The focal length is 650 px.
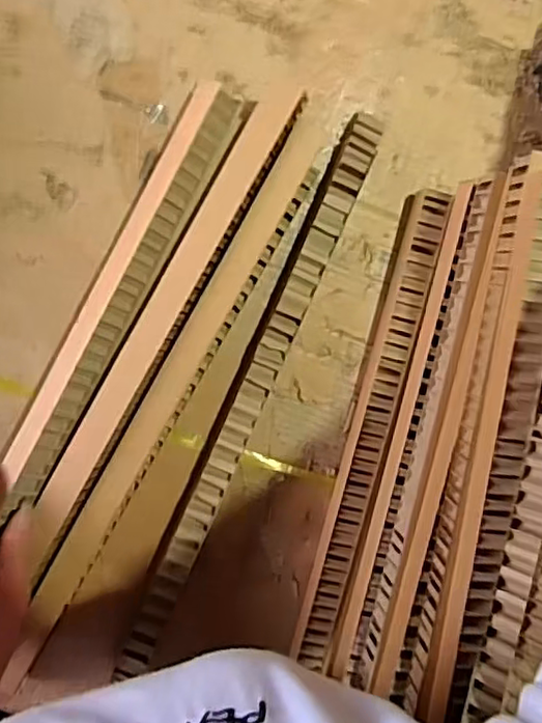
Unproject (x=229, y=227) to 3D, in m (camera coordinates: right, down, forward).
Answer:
(-0.031, -0.100, 0.485)

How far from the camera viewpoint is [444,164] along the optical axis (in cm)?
55.7

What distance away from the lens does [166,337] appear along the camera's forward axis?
19.47 inches

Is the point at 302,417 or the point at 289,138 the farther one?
the point at 302,417

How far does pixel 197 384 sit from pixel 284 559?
0.181m

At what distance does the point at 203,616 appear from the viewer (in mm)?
559

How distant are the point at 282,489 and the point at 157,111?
0.330m

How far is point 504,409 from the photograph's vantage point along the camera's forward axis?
43.3 cm

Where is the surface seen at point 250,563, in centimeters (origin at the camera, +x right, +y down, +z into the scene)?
(-1.8, 17.6, 56.8)

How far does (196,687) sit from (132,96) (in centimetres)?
42.3

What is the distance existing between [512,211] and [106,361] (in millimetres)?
317

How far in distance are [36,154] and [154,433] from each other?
23.9cm

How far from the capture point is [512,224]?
1.452 feet

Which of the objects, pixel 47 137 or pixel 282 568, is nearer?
pixel 47 137

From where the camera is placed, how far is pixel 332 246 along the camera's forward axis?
52.6 cm

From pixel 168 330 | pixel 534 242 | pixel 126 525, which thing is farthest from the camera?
pixel 126 525

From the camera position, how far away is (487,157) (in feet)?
1.832

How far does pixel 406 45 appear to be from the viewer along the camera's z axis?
20.96 inches

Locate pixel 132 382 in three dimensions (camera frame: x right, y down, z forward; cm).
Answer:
(-10.5, 1.6, 48.8)

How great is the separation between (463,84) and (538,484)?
0.333m

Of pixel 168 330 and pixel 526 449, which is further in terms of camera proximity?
pixel 168 330

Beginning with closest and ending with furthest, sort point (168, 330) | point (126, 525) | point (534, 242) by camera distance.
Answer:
point (534, 242), point (168, 330), point (126, 525)

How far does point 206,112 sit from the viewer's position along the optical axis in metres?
0.480
